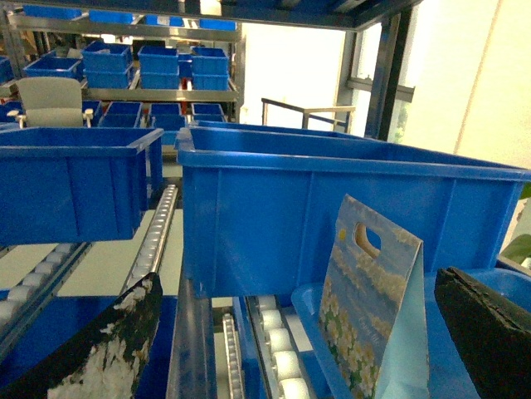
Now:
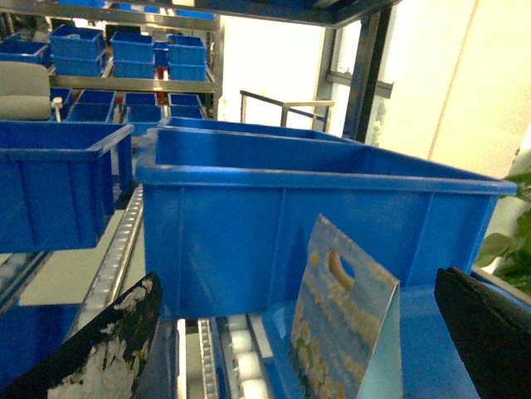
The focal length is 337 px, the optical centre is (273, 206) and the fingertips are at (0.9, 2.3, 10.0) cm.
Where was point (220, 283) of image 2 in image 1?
[252, 263]
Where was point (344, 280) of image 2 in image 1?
[370, 251]
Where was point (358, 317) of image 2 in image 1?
[385, 280]
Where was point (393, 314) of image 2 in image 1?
[418, 270]
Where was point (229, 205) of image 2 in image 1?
[262, 189]
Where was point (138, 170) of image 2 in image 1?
[181, 154]
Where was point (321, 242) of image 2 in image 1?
[348, 218]
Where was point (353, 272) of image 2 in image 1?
[379, 242]
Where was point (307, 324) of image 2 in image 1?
[335, 297]
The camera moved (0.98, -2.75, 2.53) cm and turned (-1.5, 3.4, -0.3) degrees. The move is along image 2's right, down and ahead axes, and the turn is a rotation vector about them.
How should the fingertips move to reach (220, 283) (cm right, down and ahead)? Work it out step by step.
Same point in image 1: (252, 263)
Lens distortion: small
Without the rotation = (252, 263) rotated by (1.5, -3.4, 0.3) degrees = (232, 254)
Shift in y = 254 - 283 = -29 px
Pixels from centre = 254 - 206 = 48 px
Depth = (focal length × move down - pixels from centre × move ahead) / shift = (337 × (-2.75) - 48 × 2.53) / (-29) = (-926.75 - 121.44) / (-29) = -1048.19 / (-29) = 36.1 cm
Right of the camera = (x - centre x) × depth / focal length = (220 - 273) × 36.1 / 337 = -5.7 cm
Down from the camera = (y - centre y) × depth / focal length = (283 - 206) × 36.1 / 337 = 8.2 cm
Offset = (right, down, depth) - fingertips = (-5.7, 8.2, 36.1) - (0.9, 2.3, 10.0) = (-6.6, 5.9, 26.1) cm
If I closed now, would that point be between the fingertips? no
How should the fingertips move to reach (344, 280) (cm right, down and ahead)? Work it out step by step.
Same point in image 1: (370, 251)
Lens distortion: small
Without the rotation = (370, 251) rotated by (1.5, -3.4, 0.3) degrees = (348, 242)
Shift in y = 242 - 280 = -38 px
Pixels from centre = 242 - 206 = 36 px
Depth = (focal length × move down - pixels from centre × move ahead) / shift = (337 × (-2.75) - 36 × 2.53) / (-38) = (-926.75 - 91.08) / (-38) = -1017.83 / (-38) = 26.8 cm
Right of the camera = (x - centre x) × depth / focal length = (344 - 273) × 26.8 / 337 = 5.6 cm
Down from the camera = (y - centre y) × depth / focal length = (280 - 206) × 26.8 / 337 = 5.9 cm
Offset = (right, down, depth) - fingertips = (5.6, 5.9, 26.8) - (0.9, 2.3, 10.0) = (4.7, 3.6, 16.8) cm
If I closed now, would that point be between the fingertips? no
